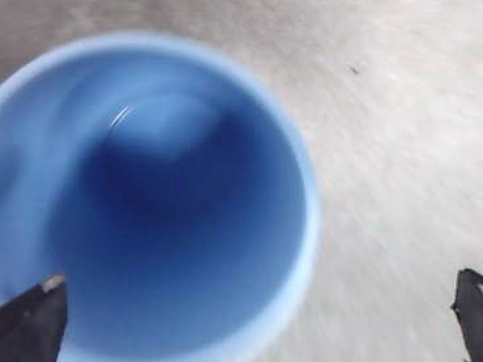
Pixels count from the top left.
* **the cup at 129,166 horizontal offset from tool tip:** 2.1 inches to the left.
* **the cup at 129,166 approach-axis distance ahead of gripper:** 4.5 inches.
